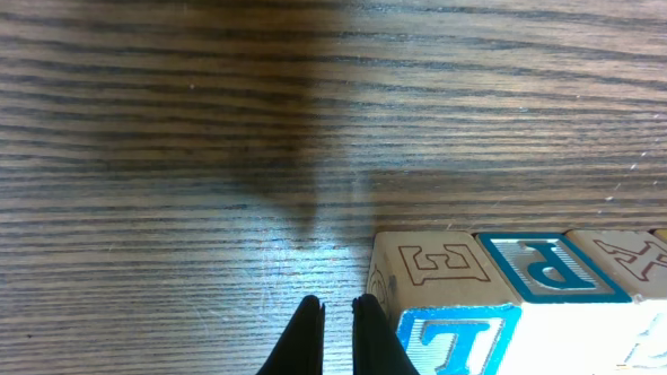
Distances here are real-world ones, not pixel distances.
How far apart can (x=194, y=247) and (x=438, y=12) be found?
88 millimetres

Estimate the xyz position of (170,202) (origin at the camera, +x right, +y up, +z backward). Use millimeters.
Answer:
(-43, -4, -97)

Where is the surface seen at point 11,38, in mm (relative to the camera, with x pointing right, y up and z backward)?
(-67, 31, -76)

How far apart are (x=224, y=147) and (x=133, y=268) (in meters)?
0.048

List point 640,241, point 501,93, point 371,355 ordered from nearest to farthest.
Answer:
point 371,355, point 501,93, point 640,241

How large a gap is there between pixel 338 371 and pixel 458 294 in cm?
6.9

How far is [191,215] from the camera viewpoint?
0.327 ft

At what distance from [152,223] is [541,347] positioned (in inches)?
4.29

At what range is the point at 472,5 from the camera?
0.081 meters

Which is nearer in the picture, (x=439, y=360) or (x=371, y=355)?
(x=371, y=355)

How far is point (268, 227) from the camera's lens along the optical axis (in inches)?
4.08

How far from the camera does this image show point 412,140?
9.5 centimetres

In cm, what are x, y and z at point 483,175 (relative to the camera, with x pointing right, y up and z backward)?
(4.2, 0.3, -10.2)

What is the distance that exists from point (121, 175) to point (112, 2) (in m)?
0.040

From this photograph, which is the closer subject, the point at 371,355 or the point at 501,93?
the point at 371,355

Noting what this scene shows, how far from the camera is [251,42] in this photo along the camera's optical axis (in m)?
0.080

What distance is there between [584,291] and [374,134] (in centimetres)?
6.8

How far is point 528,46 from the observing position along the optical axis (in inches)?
3.39

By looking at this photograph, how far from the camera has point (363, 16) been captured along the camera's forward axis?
0.262 ft

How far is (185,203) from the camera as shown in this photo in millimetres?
98

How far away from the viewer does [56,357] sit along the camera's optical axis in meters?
0.120

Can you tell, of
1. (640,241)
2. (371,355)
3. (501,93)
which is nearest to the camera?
(371,355)
